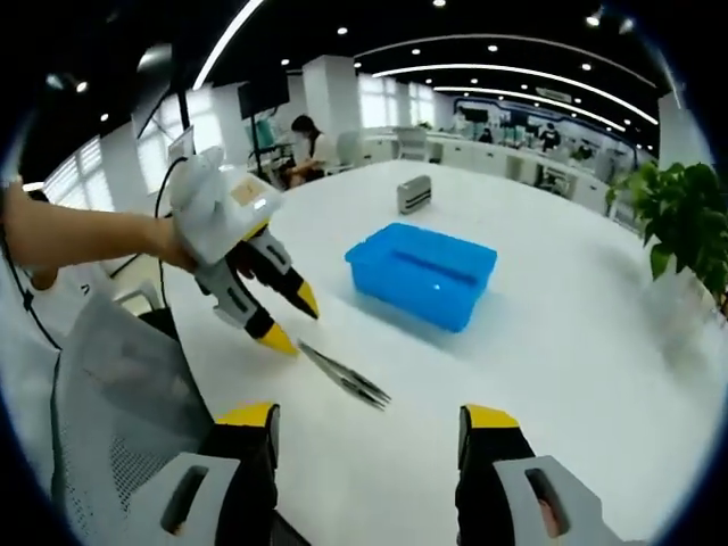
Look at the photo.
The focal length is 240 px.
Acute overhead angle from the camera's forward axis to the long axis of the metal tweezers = 47 deg
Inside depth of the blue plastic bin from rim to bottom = 5.1 centimetres
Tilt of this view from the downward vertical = 55 deg
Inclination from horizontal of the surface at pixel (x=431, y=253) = 78 deg
